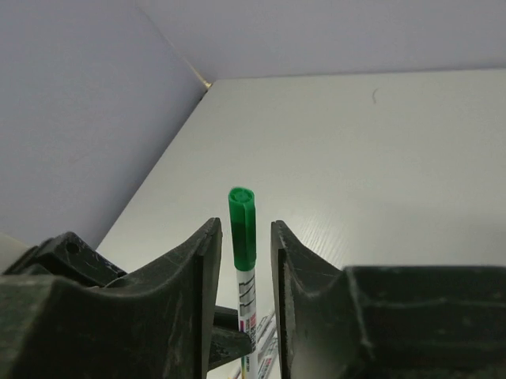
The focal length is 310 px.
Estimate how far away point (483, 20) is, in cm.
42.7
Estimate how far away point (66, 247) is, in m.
0.170
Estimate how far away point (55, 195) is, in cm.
68.5
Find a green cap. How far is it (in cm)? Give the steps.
Position in the image: (241, 197)
Opposite edges: (240, 187), (245, 270)
Size in pixels = √((245 - 240)² + (270 - 187)²) = 83 px
Physical size ≈ 4.2 cm
Distance from the camera = focal length × physical size / size in pixels = 310 × 4.2 / 83 = 15.7 cm
